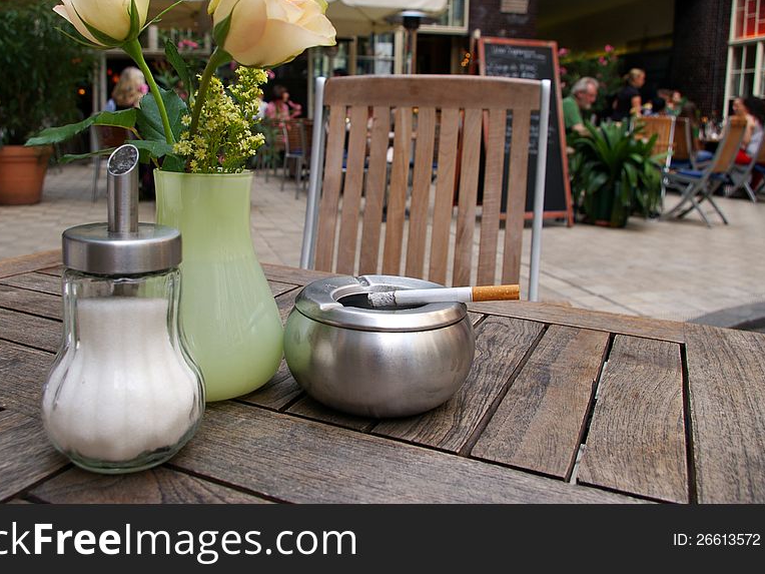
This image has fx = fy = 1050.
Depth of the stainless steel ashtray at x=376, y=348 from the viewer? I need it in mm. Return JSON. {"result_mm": 560}
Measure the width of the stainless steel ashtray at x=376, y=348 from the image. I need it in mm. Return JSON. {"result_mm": 101}
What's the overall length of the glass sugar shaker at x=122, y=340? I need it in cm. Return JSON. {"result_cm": 15.6}
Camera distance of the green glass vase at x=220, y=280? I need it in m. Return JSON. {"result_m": 0.574}
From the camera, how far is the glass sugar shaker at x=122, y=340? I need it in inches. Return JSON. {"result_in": 19.9}
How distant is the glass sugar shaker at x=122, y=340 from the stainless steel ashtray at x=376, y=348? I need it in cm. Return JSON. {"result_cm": 13.5}
